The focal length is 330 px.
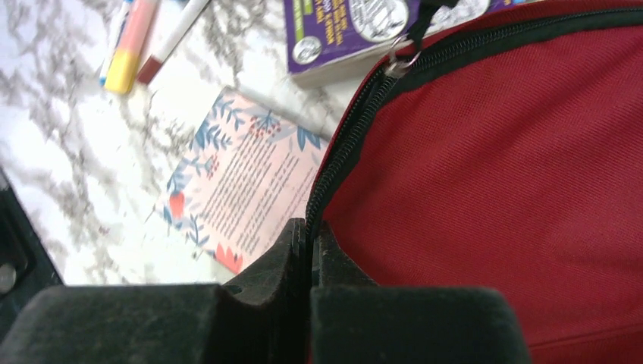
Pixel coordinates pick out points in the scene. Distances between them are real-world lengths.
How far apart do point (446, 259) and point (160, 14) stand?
36.5 centimetres

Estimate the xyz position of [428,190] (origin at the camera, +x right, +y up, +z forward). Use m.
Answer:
(0.051, -0.003, 0.159)

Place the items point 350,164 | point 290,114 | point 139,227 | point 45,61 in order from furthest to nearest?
point 45,61 → point 139,227 → point 290,114 → point 350,164

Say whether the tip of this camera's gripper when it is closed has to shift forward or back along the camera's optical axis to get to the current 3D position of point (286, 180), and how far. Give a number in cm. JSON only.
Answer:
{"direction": "forward", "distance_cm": 10.8}

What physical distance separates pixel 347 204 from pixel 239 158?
14.1 centimetres

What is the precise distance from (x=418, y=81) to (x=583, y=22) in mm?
75

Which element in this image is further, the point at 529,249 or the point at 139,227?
the point at 139,227

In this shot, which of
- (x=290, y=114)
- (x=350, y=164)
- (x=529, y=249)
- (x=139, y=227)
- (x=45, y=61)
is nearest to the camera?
(x=350, y=164)

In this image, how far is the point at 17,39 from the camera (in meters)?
0.412

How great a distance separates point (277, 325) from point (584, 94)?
0.173 meters

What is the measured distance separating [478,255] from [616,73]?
10.4 cm

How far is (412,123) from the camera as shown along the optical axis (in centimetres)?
15.3

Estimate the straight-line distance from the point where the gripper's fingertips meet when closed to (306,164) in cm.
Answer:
11.1

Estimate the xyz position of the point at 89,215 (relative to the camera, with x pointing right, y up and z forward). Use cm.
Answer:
(-25.0, -3.4, 34.8)

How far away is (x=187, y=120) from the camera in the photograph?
1.054ft

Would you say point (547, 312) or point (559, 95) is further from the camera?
point (547, 312)

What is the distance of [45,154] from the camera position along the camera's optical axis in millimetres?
377

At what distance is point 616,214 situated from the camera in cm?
15.7

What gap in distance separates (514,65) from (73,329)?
0.565ft

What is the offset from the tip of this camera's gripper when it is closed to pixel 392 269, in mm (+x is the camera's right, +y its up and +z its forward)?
(41, -25, 20)

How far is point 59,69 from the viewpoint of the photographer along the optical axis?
38.4 cm

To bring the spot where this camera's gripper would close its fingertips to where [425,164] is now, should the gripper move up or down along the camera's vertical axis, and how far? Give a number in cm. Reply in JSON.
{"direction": "up", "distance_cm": 2.8}

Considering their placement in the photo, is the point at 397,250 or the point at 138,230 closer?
the point at 397,250

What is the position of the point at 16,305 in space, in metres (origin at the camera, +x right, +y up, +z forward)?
(-0.342, -0.135, 0.362)

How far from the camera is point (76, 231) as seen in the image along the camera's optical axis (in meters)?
0.352

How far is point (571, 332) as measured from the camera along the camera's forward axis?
6.66 inches

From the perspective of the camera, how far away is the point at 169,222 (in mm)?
311
